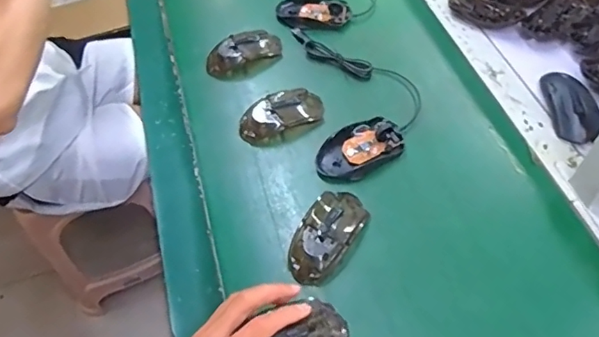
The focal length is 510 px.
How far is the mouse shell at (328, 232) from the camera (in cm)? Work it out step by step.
Edges: (352, 193), (297, 282)
Physical span ≈ 11.3 cm
Apparent span = √((352 − 297)² + (282 − 193)²) = 105 px
Distance = focal length × physical span ÷ apparent span = 510 × 11.3 ÷ 105 = 54.9 cm
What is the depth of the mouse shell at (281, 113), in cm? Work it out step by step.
Edges: (238, 133), (320, 98)
Physical span ≈ 11.5 cm
Apparent span = √((320 − 238)² + (133 − 98)²) = 89 px
Distance = focal length × physical span ÷ apparent span = 510 × 11.5 ÷ 89 = 65.9 cm
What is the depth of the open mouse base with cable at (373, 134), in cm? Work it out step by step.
Edges: (324, 44), (325, 180)
Physical span ≈ 18.1 cm
Apparent span = √((325 − 324)² + (180 − 44)²) = 136 px
Distance = focal length × physical span ÷ apparent span = 510 × 18.1 ÷ 136 = 67.9 cm
